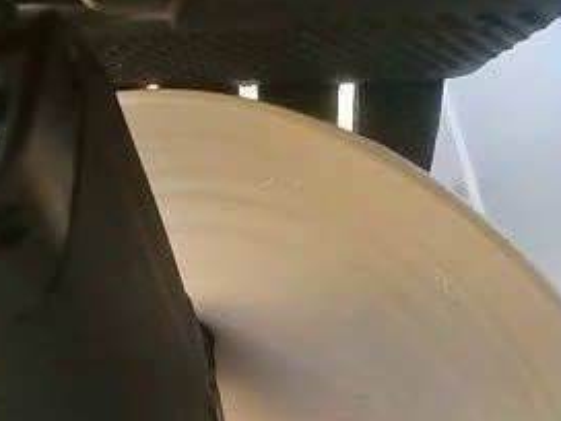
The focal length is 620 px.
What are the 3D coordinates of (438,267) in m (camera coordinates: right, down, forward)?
(0.024, 0.009, 0.096)

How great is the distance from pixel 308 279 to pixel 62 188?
0.189ft

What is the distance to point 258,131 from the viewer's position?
0.097 m

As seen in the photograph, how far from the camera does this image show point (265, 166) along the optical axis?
0.099 meters

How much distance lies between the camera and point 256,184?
101mm

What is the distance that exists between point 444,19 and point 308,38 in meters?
0.014

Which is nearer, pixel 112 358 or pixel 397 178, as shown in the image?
pixel 112 358

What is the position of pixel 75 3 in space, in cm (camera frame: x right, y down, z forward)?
(-1.8, -1.8, 5.8)

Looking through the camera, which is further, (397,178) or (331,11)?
(397,178)

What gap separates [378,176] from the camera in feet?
0.307

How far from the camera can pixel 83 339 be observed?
59 millimetres

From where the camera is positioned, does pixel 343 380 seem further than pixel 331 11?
Yes

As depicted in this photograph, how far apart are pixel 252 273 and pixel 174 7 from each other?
0.056 meters

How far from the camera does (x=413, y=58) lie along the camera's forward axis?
80 mm

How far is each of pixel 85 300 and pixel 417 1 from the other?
0.138ft

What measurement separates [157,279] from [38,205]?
0.019 m

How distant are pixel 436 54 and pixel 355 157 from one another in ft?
0.064

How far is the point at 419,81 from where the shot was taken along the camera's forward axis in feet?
0.298

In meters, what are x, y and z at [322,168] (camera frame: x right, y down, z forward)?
(0.006, -0.006, 0.096)

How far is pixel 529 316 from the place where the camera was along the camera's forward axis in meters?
0.096

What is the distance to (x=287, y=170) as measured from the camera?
0.098 m
